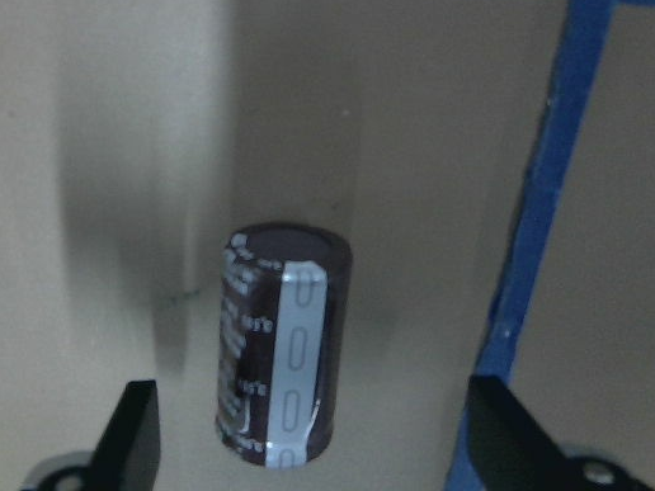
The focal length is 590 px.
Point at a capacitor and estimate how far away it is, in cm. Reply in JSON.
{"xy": [287, 272], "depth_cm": 12.4}
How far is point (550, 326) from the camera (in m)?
0.16
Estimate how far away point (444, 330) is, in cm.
15.8
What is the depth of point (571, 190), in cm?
14.4
